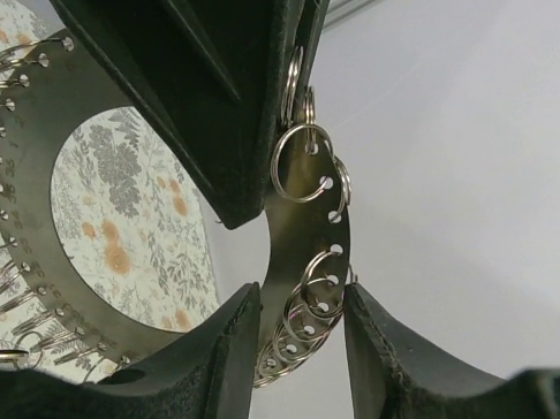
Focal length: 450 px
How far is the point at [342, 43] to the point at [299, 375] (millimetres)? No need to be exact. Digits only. 622
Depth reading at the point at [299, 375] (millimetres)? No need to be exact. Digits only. 733
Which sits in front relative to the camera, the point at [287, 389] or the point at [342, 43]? point at [287, 389]
